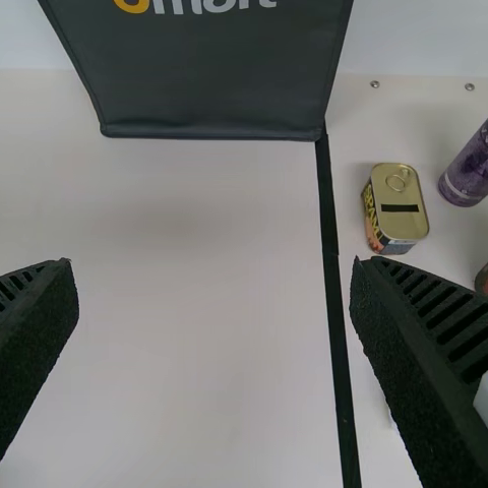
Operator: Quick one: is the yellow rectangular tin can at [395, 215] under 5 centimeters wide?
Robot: no
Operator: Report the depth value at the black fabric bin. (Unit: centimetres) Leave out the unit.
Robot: 43.9
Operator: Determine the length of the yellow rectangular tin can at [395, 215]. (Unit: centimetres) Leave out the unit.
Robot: 10.9
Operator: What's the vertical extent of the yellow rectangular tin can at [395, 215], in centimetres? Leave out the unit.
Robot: 4.6
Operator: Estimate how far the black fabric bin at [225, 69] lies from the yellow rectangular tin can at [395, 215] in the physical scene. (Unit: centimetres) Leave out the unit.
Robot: 24.9
